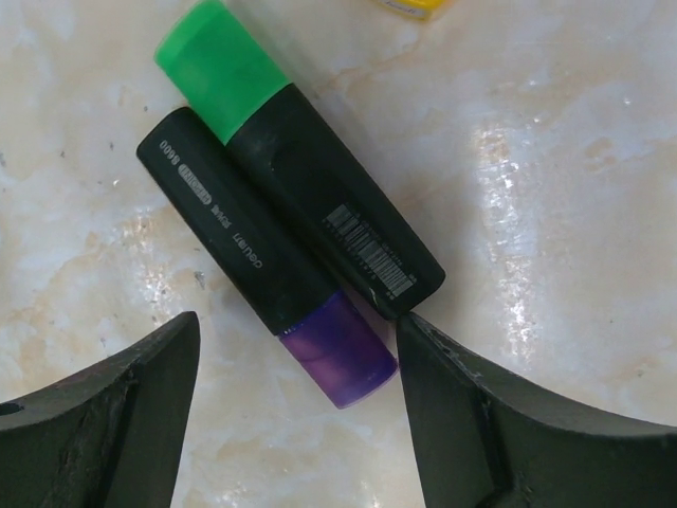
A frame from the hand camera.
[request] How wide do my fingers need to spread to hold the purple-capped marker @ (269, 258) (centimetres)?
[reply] About 2.2 cm, judging by the image.
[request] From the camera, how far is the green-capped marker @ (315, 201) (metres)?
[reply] It's about 0.130 m away.
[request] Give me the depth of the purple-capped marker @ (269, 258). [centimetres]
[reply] Approximately 13.7 cm.
